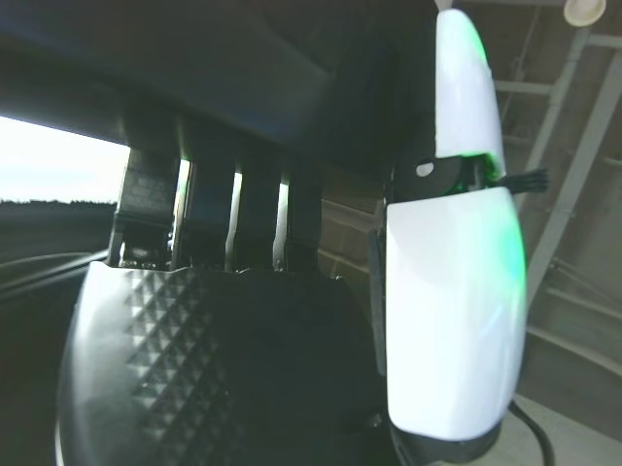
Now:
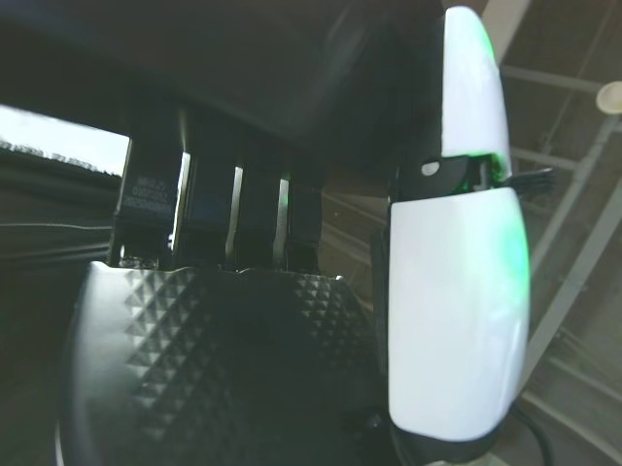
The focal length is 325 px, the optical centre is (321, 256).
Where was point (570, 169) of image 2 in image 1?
[545, 94]
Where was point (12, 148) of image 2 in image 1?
out of view
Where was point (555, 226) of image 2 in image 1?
[536, 157]
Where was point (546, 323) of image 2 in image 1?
[539, 256]
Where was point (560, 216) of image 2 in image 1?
[540, 145]
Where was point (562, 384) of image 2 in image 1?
[561, 313]
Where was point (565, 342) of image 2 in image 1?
[559, 271]
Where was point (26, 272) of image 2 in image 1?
out of view
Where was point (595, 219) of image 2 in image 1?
[576, 142]
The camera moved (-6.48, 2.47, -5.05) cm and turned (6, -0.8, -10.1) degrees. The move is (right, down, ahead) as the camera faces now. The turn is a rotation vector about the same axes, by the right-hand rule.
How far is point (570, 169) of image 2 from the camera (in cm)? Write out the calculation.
In image 1: (545, 94)
Lens distortion: too large to triangulate
Estimated depth ≈ 175.9 cm
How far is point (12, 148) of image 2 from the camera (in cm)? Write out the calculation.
In image 1: out of view, so can't triangulate
Estimated depth ≈ 32.8 cm
